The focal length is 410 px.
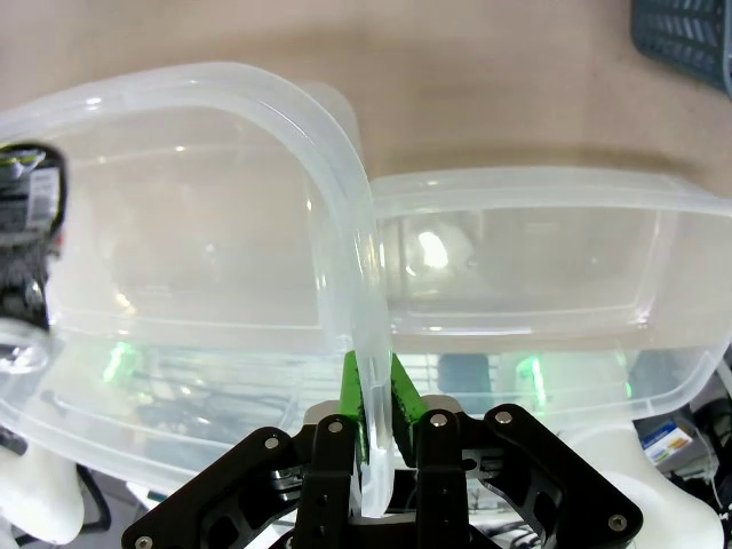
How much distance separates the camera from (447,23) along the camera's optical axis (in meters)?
0.238

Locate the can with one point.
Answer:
[24, 217]

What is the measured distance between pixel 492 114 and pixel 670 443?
1542 mm

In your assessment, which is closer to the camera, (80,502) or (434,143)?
(434,143)

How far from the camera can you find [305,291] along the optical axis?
35.4cm

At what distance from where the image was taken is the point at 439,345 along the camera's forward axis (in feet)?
1.329

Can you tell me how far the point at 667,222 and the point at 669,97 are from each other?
0.114 meters

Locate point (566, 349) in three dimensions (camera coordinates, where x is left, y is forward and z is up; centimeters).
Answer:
(-20.7, 39.3, -6.8)

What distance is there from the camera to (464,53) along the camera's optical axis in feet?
0.817

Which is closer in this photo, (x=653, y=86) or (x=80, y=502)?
(x=653, y=86)

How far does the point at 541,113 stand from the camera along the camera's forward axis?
26.7 cm

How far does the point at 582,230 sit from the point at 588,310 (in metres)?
0.091

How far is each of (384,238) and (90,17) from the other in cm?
32.2

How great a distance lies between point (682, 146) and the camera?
260 millimetres

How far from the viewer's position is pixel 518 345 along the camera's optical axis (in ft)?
1.305

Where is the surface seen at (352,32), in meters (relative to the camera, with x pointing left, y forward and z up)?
(0.009, 0.248, 0.171)

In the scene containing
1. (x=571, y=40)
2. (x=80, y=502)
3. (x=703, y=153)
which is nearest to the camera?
(x=571, y=40)

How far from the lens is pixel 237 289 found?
1.172ft
